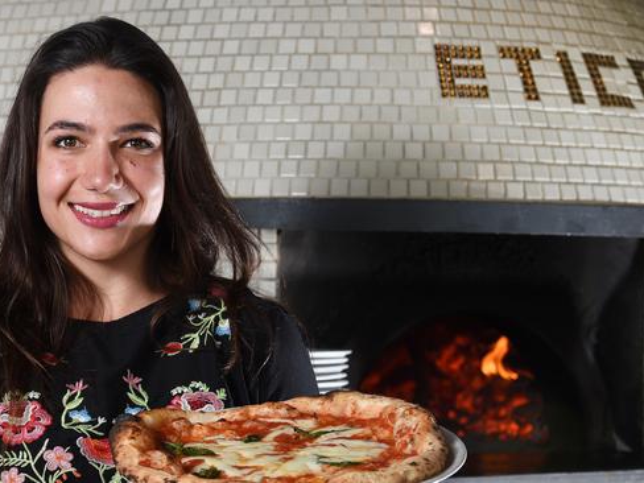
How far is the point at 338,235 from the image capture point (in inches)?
147

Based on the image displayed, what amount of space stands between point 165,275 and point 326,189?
163cm

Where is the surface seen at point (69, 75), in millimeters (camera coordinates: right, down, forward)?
(-370, -243, 1785)

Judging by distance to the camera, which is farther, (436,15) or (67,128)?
(436,15)

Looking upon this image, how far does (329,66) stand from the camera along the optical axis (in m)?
3.62

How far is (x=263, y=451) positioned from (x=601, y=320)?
2.77 m

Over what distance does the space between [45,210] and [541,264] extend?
2.46 metres

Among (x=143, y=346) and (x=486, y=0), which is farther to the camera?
(x=486, y=0)

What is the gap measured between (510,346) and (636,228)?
2.07ft

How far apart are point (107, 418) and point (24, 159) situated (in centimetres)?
41

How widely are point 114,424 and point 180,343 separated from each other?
0.96 ft

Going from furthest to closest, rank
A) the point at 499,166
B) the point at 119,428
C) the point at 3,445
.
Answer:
the point at 499,166 > the point at 3,445 > the point at 119,428

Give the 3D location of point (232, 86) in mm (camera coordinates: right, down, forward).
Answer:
(-265, -461, 3630)

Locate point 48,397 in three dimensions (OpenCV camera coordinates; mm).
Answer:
(-394, 225, 1753)

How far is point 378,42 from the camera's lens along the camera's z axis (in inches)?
144

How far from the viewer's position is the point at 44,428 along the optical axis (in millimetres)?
1730

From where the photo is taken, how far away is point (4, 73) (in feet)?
12.4

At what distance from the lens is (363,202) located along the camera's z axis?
353 centimetres

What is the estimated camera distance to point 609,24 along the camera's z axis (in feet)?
13.1

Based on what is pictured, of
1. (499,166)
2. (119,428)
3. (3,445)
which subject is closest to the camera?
(119,428)

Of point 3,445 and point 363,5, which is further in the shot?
point 363,5

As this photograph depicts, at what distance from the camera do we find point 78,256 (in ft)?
6.10

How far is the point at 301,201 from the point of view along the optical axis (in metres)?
3.52
